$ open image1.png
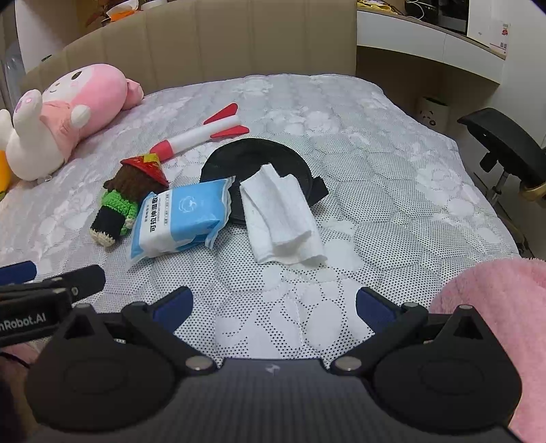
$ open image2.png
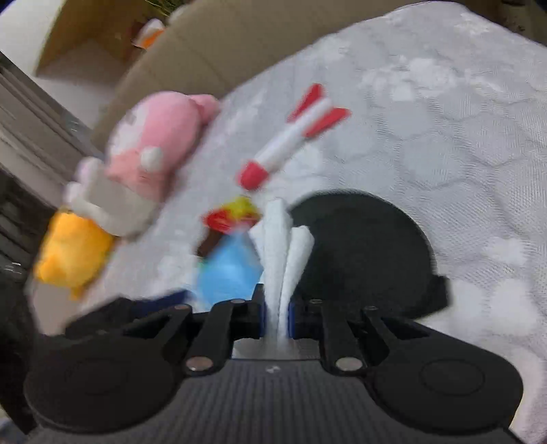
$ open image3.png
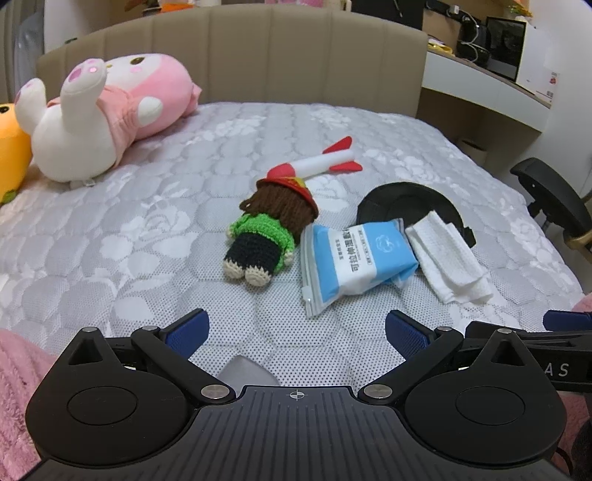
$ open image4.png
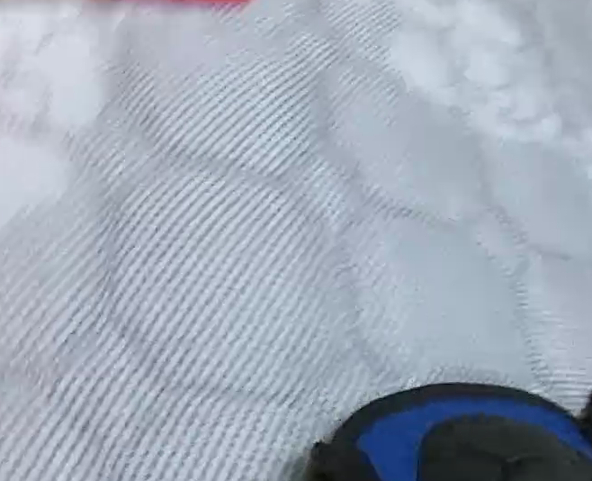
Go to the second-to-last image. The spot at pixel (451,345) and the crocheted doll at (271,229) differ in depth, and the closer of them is the spot at pixel (451,345).
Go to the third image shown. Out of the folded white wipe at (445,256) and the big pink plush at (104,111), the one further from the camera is the big pink plush.
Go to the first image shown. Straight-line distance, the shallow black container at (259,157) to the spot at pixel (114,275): two hundred six millimetres.
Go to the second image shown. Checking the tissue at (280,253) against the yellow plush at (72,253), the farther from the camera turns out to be the yellow plush.
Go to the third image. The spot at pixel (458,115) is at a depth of one thousand three hundred fifty-four millimetres.
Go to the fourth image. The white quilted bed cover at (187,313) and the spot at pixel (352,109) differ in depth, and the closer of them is the white quilted bed cover at (187,313).
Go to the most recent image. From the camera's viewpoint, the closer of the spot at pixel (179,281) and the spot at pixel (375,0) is the spot at pixel (179,281).
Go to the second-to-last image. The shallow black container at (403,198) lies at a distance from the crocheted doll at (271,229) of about one hundred fifty-nine millimetres.
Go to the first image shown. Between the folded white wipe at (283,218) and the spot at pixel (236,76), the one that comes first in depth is the folded white wipe at (283,218).
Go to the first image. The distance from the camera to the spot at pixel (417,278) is two hundred ten millimetres.
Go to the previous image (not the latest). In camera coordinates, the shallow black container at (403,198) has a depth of two hundred ninety-eight millimetres.
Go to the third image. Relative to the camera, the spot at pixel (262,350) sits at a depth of two hundred four millimetres.
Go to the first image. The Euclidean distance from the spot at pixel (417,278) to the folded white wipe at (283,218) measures one hundred forty-one millimetres.
